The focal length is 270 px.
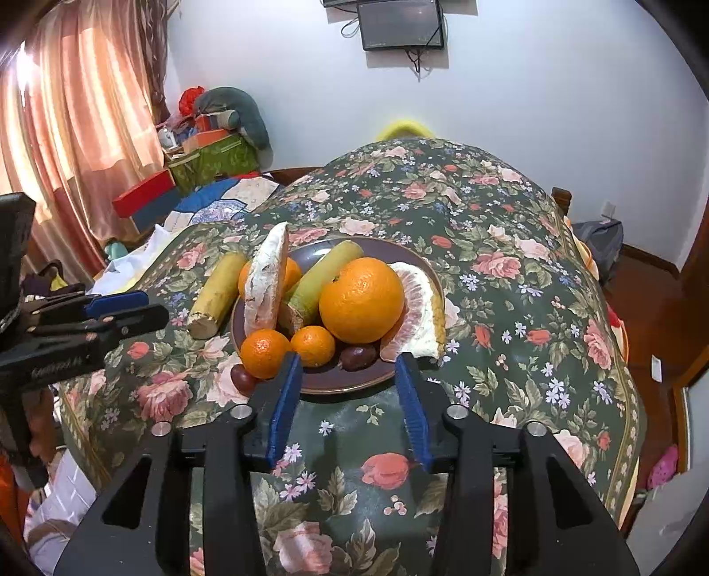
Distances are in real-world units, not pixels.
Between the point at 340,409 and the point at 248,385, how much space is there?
0.235 feet

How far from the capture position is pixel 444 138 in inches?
46.99

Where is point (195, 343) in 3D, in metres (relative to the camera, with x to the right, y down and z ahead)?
(-0.151, 0.049, 0.242)

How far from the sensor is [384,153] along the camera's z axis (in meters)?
0.563

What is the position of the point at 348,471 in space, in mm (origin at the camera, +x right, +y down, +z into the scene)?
(1, 107, 142)

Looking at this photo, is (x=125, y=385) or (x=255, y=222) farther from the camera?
(x=255, y=222)

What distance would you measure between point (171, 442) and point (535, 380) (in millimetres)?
246

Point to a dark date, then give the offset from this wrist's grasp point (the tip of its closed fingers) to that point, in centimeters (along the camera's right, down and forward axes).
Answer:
[358, 357], offset (0.8, 0.9, 6.6)

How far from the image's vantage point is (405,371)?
0.339 feet

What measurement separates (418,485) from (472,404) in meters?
0.070

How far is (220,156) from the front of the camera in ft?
4.397

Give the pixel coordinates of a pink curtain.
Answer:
[75, 111]

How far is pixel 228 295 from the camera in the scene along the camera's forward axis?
0.263 metres

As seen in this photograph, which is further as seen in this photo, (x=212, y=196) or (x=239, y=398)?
(x=212, y=196)

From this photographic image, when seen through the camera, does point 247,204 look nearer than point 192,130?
Yes

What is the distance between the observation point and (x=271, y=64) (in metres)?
1.149

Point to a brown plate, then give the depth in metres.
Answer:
(350, 383), 0.179 metres

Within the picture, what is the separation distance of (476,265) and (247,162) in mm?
1685

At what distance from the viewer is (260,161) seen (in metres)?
1.681

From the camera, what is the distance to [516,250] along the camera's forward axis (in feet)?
1.012

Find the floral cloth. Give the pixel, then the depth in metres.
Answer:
[510,310], 0.230 metres
